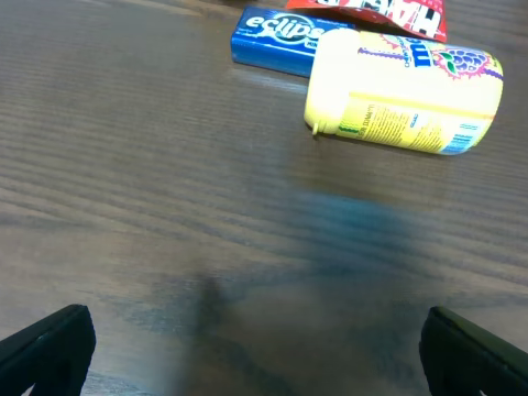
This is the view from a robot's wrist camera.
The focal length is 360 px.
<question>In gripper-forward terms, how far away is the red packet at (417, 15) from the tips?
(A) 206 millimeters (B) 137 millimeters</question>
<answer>(A) 206 millimeters</answer>
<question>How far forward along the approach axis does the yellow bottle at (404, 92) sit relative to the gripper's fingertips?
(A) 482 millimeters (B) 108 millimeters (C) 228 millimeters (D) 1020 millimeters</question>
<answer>(B) 108 millimeters</answer>
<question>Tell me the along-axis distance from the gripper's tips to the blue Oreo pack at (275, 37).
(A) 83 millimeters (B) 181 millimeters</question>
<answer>(B) 181 millimeters</answer>
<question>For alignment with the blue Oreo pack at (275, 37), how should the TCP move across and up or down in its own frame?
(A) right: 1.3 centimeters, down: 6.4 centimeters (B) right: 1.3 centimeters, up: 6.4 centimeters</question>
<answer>(B) right: 1.3 centimeters, up: 6.4 centimeters</answer>
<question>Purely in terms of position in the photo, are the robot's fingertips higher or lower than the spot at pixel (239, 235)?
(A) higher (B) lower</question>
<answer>(B) lower</answer>
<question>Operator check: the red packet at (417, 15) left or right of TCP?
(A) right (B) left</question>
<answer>(A) right</answer>
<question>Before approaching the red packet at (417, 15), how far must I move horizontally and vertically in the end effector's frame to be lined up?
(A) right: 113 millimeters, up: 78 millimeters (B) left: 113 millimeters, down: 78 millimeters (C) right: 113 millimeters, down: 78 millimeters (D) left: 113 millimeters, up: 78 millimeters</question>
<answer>(A) right: 113 millimeters, up: 78 millimeters</answer>
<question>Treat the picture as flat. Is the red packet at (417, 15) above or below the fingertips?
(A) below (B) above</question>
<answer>(B) above</answer>
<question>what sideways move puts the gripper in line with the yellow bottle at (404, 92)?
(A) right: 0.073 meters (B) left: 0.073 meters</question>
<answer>(A) right: 0.073 meters</answer>
